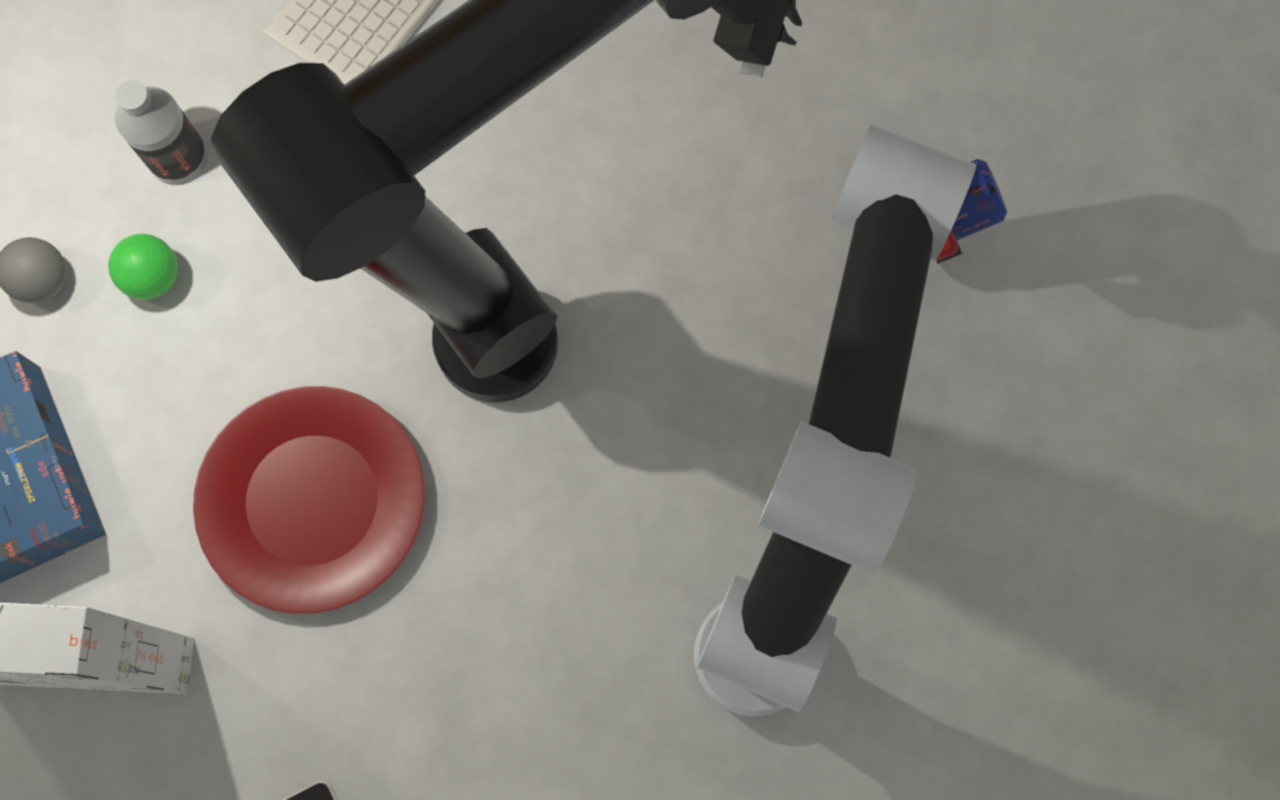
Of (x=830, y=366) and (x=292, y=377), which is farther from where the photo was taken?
(x=292, y=377)

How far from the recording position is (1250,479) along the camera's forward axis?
4.740ft

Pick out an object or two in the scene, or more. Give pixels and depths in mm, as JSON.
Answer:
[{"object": "ball", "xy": [142, 266], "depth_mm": 1432}, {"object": "bottle", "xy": [160, 133], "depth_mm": 1419}]

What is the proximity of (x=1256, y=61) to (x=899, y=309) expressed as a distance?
0.684 meters

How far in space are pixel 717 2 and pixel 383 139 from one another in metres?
0.324

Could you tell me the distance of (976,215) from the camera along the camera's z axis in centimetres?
138.2

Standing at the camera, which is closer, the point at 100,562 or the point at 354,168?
the point at 354,168

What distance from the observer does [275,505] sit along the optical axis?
143.3 centimetres

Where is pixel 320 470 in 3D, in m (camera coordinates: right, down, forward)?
(-0.319, 0.070, 1.442)

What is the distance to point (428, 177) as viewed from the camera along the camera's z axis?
4.999 ft

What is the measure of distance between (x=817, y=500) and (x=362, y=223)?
38.7 centimetres

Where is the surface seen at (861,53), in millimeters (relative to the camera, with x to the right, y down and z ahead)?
(239, -374, 1560)

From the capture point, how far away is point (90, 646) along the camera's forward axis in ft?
3.748

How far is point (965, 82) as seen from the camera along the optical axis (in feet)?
5.090

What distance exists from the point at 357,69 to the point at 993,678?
903 millimetres

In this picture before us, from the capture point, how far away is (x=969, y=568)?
1423 millimetres

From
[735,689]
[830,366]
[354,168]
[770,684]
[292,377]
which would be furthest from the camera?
[292,377]

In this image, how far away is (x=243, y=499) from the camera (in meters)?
1.434
